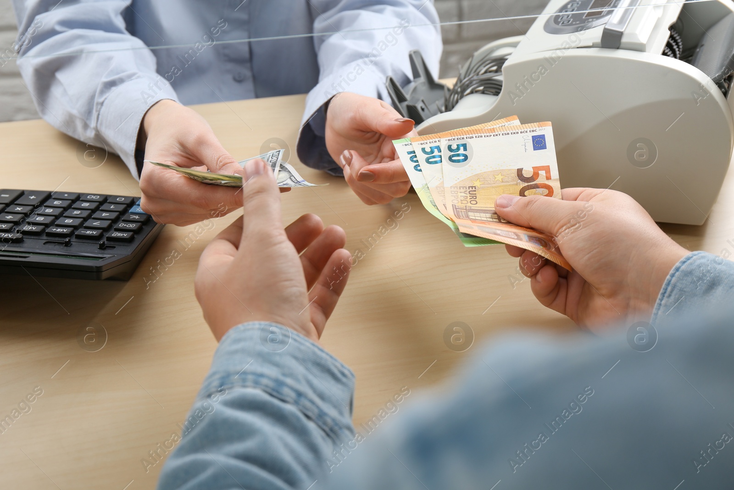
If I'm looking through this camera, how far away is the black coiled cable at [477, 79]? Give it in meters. About 0.575 meters
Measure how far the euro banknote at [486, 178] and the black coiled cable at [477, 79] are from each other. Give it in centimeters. About 12.0 centimeters
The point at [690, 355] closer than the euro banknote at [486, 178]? Yes
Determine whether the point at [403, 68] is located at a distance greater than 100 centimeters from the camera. No
